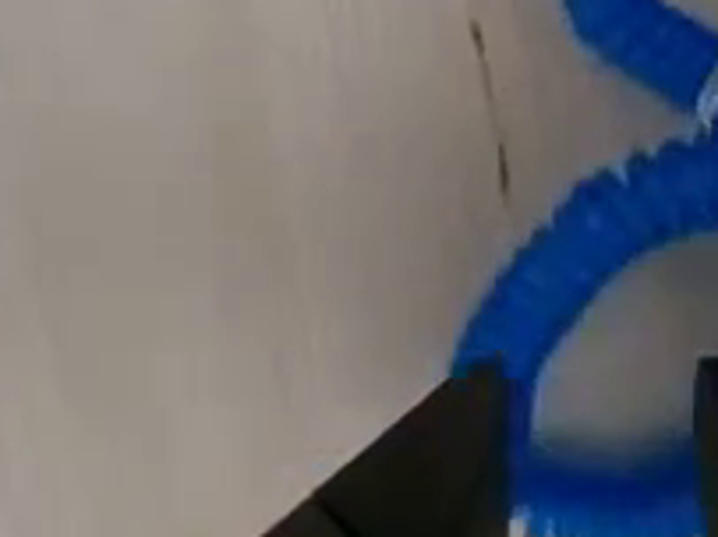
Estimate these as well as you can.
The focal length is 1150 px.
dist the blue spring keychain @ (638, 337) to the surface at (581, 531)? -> 0.026m
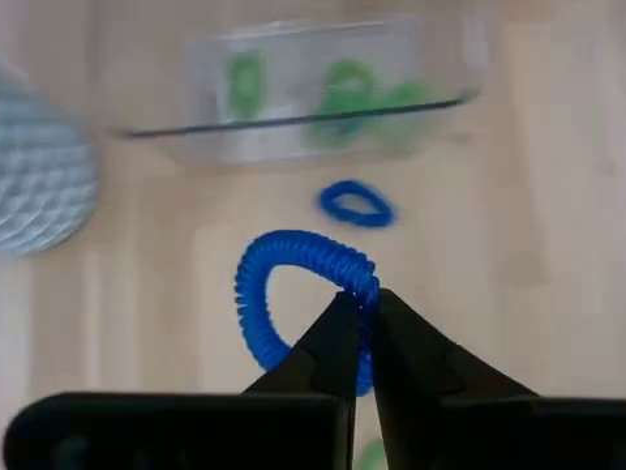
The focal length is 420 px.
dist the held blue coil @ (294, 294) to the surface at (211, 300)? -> 0.067m
